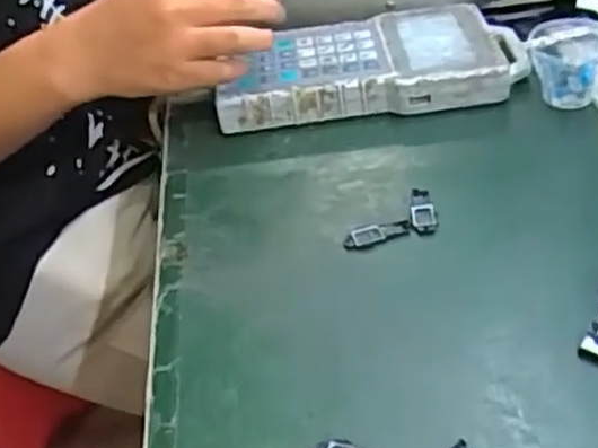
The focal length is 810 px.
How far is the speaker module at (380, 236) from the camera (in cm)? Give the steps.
Edge pixels: (343, 241), (409, 229)
Real span ≈ 3.9 cm
Span in pixels = √((409 − 343)² + (241 − 229)²) = 67 px
Depth = focal length × real span / span in pixels = 810 × 3.9 / 67 = 47.1 cm
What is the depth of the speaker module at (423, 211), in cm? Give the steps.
Edge pixels: (424, 189), (423, 235)
Real span ≈ 2.8 cm
Span in pixels = √((424 − 423)² + (235 − 189)²) = 46 px
Depth = focal length × real span / span in pixels = 810 × 2.8 / 46 = 49.3 cm
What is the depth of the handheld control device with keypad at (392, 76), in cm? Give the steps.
Edge pixels: (215, 90), (526, 52)
Real span ≈ 23.3 cm
Span in pixels = √((526 − 215)² + (90 − 52)²) = 313 px
Depth = focal length × real span / span in pixels = 810 × 23.3 / 313 = 60.3 cm
